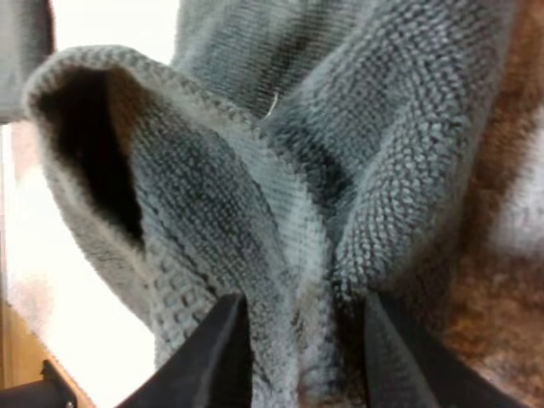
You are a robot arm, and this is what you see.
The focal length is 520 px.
the towel at (297, 255) depth estimate ... 0.126m
the point at (202, 162) z distance from camera ... 0.132m
the point at (137, 201) depth (from camera) ... 0.130m
